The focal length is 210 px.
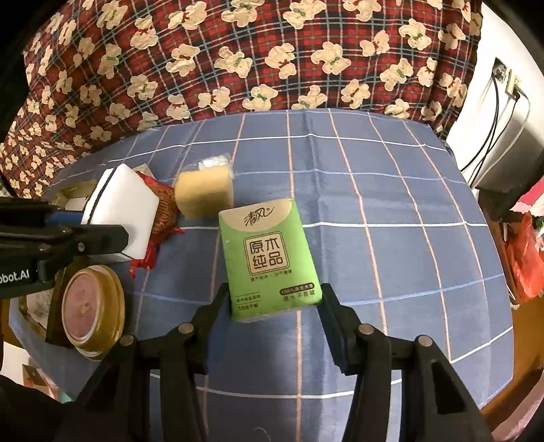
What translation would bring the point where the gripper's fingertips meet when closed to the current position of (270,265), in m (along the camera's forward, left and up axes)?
(-0.019, 0.003, 0.020)

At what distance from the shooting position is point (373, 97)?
34.4 centimetres

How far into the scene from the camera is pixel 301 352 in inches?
6.81

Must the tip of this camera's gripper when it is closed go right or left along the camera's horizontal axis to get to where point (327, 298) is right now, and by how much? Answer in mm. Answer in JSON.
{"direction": "right", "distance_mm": 26}

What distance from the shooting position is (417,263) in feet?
0.677

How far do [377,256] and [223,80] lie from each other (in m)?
0.416

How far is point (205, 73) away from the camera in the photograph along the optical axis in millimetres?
304

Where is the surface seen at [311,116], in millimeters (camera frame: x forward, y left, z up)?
(367, -74, 235)

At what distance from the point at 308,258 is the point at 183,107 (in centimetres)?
45.1

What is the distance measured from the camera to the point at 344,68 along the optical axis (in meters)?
0.295

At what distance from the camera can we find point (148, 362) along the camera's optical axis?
0.198 feet

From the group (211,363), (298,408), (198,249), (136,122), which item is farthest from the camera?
(136,122)

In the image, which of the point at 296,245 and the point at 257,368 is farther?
the point at 257,368

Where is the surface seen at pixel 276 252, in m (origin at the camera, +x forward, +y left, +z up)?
(0.113, -0.001, -0.010)

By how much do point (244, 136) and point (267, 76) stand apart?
0.143 metres

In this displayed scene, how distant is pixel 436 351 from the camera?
0.053 meters

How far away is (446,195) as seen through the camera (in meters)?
0.252

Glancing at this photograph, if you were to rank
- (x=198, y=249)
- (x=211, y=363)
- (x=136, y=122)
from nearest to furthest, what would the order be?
(x=211, y=363) < (x=198, y=249) < (x=136, y=122)

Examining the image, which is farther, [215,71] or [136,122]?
[136,122]

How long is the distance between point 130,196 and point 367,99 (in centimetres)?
46.5

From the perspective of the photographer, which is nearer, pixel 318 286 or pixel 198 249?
pixel 318 286

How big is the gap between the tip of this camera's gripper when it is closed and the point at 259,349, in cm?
8.9

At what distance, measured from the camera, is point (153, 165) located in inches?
12.95

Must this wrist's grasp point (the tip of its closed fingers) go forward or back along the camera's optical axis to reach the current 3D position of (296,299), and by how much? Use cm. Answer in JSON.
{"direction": "back", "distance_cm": 2.6}

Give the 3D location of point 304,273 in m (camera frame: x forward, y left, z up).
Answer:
(0.108, -0.016, -0.021)

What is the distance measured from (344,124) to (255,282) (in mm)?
370

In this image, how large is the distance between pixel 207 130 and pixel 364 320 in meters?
0.410
